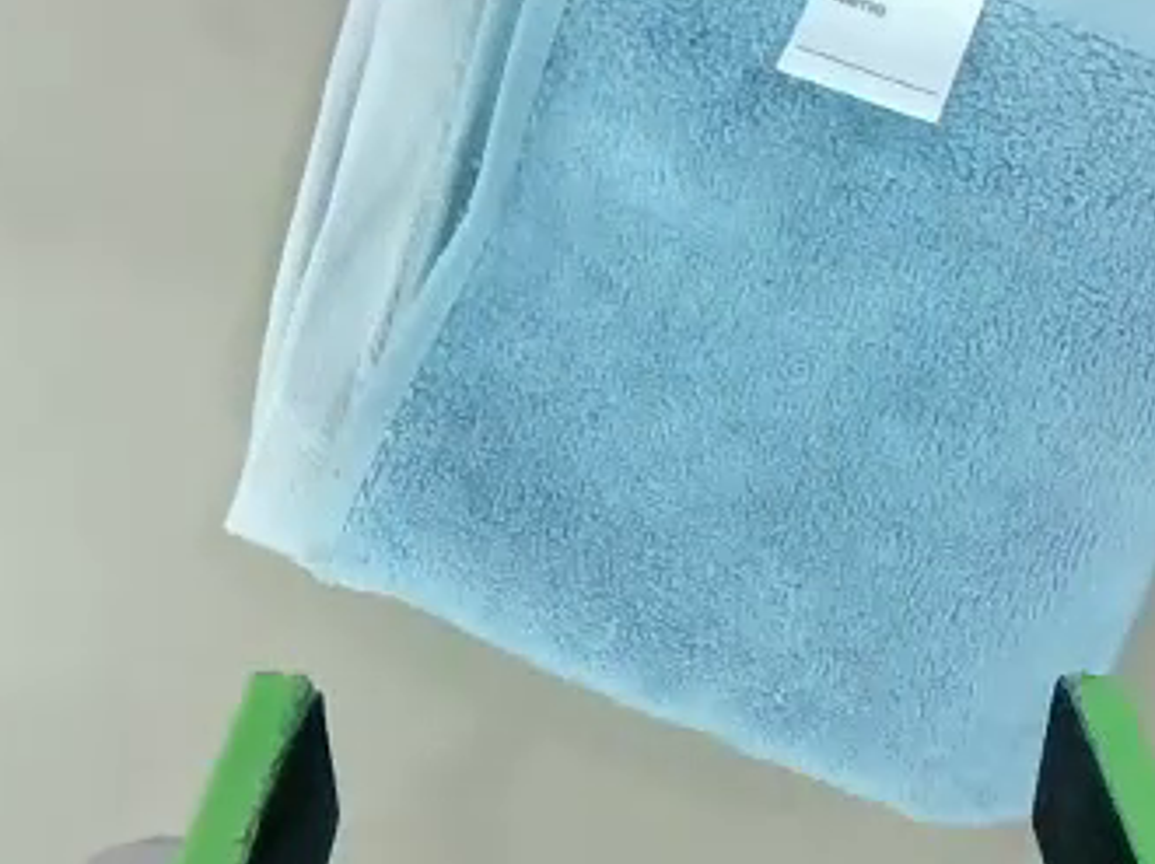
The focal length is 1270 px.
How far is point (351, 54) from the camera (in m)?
0.273
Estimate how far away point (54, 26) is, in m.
0.294
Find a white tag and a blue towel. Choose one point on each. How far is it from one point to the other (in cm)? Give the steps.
White tag: pixel (880, 33), depth: about 24.1 cm
Blue towel: pixel (785, 407), depth: about 25.3 cm
Offset across the image: about 7.5 cm
Depth offset = 25.3 - 24.1 = 1.2 cm
Distance = sqrt(offset across the image^2 + depth offset^2) = sqrt(7.5^2 + 1.2^2) = 7.6 cm
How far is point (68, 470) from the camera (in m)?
0.319
